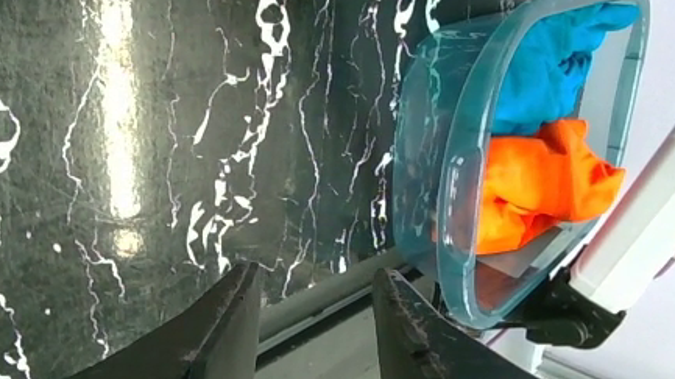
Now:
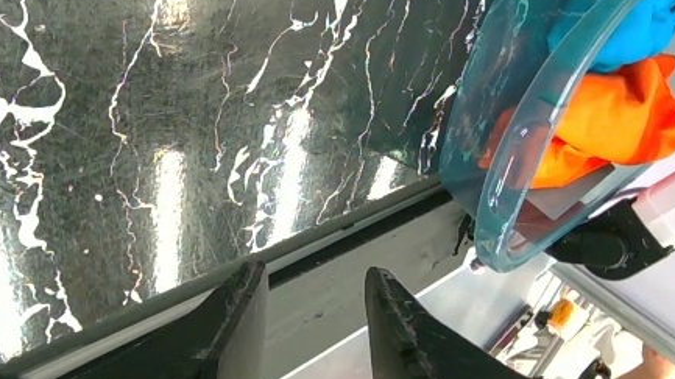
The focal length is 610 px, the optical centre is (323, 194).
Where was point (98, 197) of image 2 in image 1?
[57, 247]
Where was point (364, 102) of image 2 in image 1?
[307, 163]
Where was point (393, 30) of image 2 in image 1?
[321, 91]
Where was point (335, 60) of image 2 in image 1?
[273, 117]
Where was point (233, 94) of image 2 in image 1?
[180, 144]
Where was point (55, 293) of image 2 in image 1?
[16, 363]
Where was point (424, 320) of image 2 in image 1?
on the gripper
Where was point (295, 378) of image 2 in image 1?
out of view
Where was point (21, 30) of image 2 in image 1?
out of view
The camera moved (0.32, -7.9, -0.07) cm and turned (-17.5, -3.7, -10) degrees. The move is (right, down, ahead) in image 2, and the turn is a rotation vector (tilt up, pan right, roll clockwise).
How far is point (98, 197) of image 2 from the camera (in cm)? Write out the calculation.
In image 1: (57, 247)
Lens distortion: small
Without the rotation = (57, 247) rotated by (17.5, 3.7, 10) degrees = (106, 16)
Shift in y = 16 - 197 = -181 px
Pixels from centre = 16 - 194 = -178 px
Depth = (focal length * move down - pixels from centre * move ahead) / shift = (610 * (-7.9) - (-178) * (-0.07)) / (-181) = (-4819 - 12.46) / (-181) = -4831.46 / (-181) = 26.7 cm
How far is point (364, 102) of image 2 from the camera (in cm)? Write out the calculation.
In image 1: (307, 163)
Lens distortion: small
Without the rotation = (307, 163) rotated by (17.5, 3.7, 10) degrees = (370, -31)
Shift in y = -31 - 102 = -133 px
Pixels from centre = -31 - 194 = -225 px
Depth = (focal length * move down - pixels from centre * move ahead) / shift = (610 * (-7.9) - (-225) * (-0.07)) / (-133) = (-4819 - 15.75) / (-133) = -4834.75 / (-133) = 36.4 cm
